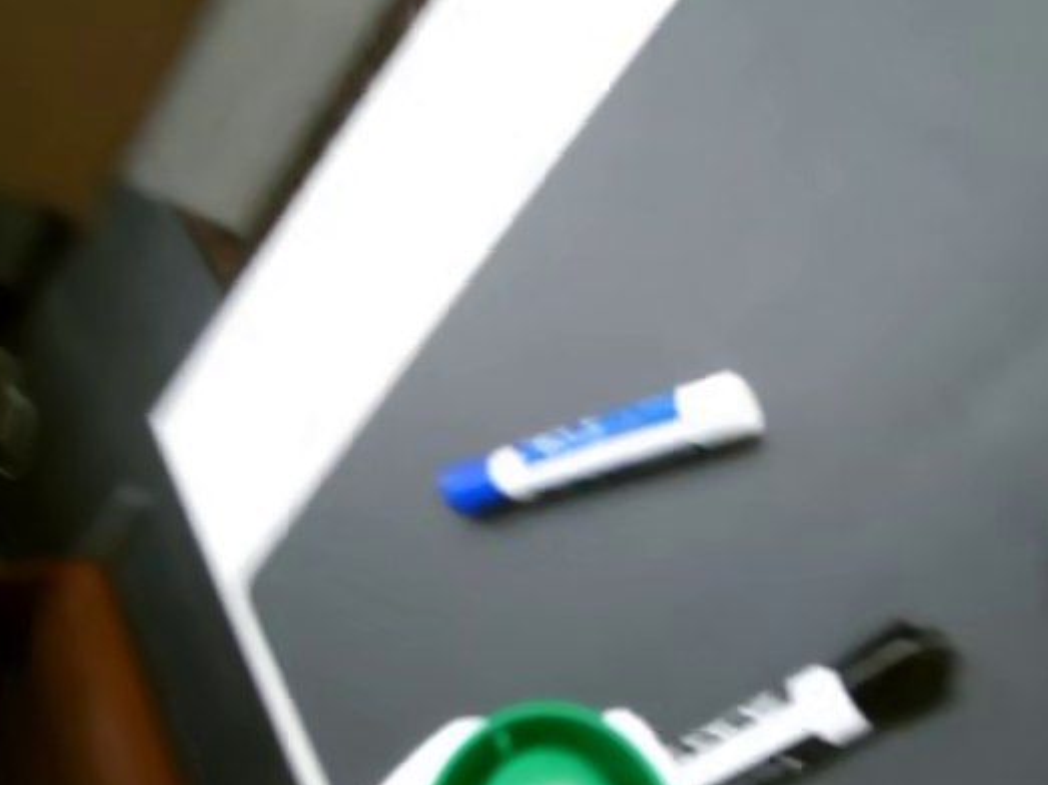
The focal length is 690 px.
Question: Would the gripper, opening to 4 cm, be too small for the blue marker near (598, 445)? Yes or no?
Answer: no

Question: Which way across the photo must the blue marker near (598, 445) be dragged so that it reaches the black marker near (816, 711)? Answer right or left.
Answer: right

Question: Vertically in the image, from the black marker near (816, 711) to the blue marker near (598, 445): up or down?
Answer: up

